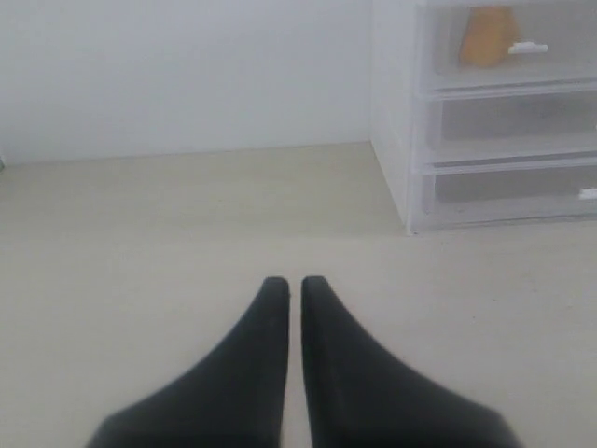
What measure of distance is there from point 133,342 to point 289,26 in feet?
1.414

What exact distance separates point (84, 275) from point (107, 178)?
0.702 ft

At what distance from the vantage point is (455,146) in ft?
1.486

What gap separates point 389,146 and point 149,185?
31.2 centimetres

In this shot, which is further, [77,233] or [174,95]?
[174,95]

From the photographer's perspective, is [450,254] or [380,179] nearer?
[450,254]

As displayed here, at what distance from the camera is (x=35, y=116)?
26.27 inches

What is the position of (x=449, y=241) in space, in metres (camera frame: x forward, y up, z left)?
(0.471, -0.039, -0.156)

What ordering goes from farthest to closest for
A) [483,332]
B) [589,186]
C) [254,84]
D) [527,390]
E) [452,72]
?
[254,84], [589,186], [452,72], [483,332], [527,390]

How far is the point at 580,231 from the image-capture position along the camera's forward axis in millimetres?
474

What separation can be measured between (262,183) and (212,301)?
0.712 feet

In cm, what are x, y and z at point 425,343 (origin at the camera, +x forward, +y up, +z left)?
(36.0, -10.9, -10.0)

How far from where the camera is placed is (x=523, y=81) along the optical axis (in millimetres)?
417

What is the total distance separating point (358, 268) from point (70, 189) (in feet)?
1.324

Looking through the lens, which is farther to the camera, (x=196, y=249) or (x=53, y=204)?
(x=53, y=204)

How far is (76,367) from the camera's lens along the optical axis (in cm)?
35.5

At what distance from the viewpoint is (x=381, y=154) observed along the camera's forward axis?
1.956 ft

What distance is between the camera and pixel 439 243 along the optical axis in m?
0.468

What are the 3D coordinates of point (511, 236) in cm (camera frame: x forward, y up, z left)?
(47.2, -3.4, -21.9)

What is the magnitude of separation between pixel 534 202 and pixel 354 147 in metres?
0.267

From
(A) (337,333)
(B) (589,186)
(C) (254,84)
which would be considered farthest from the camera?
(C) (254,84)

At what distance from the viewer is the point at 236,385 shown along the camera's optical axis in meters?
0.066

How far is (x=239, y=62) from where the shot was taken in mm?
628
